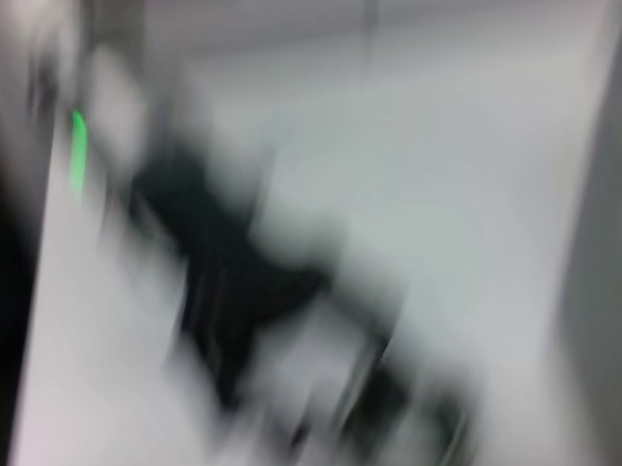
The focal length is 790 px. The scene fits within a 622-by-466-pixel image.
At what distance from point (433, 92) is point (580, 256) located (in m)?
0.207

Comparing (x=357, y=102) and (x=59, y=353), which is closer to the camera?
(x=59, y=353)

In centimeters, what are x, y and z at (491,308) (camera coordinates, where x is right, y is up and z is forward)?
(11.2, -4.7, 48.9)

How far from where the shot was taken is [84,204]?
57.8 cm

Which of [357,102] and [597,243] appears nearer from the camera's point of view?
[597,243]

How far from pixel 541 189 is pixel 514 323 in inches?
4.39

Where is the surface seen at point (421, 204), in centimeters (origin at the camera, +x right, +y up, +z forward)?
(7.6, 2.0, 54.8)

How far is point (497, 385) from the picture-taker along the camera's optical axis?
1.494 ft

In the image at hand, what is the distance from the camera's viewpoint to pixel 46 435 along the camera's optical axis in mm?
464

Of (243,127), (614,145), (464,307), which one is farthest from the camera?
(243,127)

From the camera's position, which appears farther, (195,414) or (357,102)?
(357,102)

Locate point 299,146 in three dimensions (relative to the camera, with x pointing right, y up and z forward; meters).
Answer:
(-0.008, 0.065, 0.595)

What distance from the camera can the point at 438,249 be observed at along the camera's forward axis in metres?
0.522

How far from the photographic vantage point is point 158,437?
45.5 centimetres

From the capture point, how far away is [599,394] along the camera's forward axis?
44.6cm

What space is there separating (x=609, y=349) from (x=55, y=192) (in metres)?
0.394

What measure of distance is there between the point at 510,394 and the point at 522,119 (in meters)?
0.228

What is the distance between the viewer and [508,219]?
1.745 ft

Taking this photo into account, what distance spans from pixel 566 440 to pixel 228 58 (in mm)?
408

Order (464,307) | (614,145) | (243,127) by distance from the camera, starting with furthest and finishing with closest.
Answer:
(243,127) > (464,307) > (614,145)

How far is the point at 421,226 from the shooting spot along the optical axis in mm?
536

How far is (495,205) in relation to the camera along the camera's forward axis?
1.775 feet

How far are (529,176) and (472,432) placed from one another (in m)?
0.200
